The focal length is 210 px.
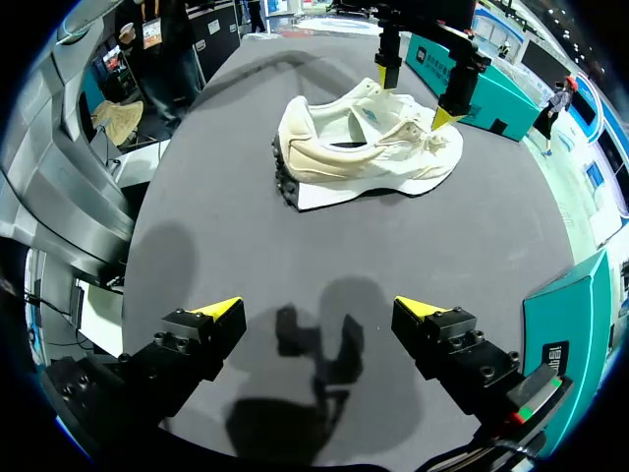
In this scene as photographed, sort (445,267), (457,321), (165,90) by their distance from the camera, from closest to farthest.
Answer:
(457,321), (445,267), (165,90)

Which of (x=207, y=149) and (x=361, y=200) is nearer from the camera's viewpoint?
(x=361, y=200)

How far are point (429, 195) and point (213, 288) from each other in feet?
1.016

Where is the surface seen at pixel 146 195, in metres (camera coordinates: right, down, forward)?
(-0.296, -0.054, 0.266)

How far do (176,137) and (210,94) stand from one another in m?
0.159

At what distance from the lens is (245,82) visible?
406mm

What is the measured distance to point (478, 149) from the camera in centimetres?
32.2

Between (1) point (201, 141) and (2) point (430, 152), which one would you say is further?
(1) point (201, 141)

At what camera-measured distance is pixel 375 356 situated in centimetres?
18.3

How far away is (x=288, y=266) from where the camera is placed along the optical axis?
225mm

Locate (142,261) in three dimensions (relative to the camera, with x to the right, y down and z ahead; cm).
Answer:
(-25.4, 5.0, 21.8)

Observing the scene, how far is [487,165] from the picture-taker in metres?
0.305

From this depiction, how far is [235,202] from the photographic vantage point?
259 mm

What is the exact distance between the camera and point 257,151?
0.973 feet

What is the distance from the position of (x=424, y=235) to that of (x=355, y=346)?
158 millimetres

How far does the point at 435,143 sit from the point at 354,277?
19.0cm

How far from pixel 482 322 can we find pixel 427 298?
0.331 ft

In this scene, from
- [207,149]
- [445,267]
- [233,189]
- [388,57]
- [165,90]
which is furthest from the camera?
[165,90]

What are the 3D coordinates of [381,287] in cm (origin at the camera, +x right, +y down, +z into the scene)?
(6.9, 6.8, 21.6)

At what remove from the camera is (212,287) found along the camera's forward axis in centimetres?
21.2

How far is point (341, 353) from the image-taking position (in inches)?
7.31

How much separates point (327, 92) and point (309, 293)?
38.7cm

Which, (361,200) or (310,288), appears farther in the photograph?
(361,200)
